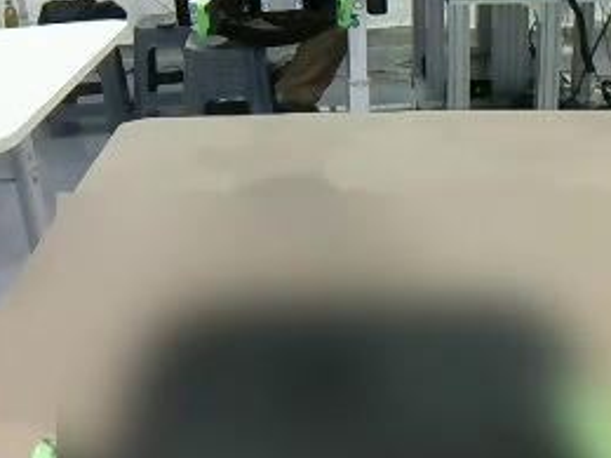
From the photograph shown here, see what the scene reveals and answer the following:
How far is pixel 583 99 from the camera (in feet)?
8.817

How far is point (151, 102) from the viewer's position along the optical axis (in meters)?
3.518

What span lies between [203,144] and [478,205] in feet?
0.975

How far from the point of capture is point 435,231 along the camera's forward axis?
674 mm

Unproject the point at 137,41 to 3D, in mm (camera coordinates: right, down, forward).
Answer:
(-709, -790, 3462)

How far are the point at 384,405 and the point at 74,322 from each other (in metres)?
0.501

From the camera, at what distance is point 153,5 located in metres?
3.809

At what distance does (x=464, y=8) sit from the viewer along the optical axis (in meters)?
2.456

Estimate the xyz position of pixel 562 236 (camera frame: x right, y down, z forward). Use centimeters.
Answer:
(20.6, 0.6, 65.8)

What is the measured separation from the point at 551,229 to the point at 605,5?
2067 millimetres

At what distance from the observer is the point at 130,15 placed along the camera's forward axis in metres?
3.821

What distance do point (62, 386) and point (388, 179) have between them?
37.1cm

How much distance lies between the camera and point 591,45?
248.1cm

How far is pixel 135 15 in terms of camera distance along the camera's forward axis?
3.818 metres

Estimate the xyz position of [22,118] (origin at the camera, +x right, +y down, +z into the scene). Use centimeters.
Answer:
(-32.7, -12.6, 93.6)

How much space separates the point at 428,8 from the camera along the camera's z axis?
9.647 feet
